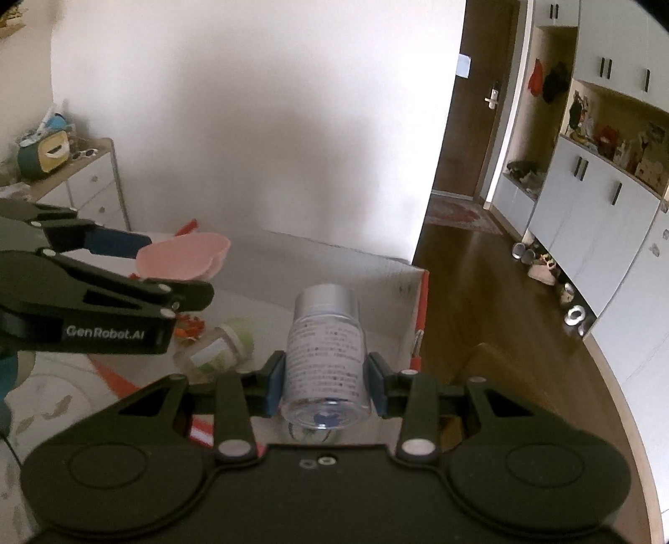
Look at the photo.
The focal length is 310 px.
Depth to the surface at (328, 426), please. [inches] Estimated at 5.1in.
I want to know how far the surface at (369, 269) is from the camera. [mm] Depth: 314mm.
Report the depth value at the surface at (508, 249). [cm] The camera is 203.5cm from the surface at (508, 249).
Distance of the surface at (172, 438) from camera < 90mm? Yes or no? yes
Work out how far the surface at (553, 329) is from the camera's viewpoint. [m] The surface at (553, 329) sits about 1.414m away.
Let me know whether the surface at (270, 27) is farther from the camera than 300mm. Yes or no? yes
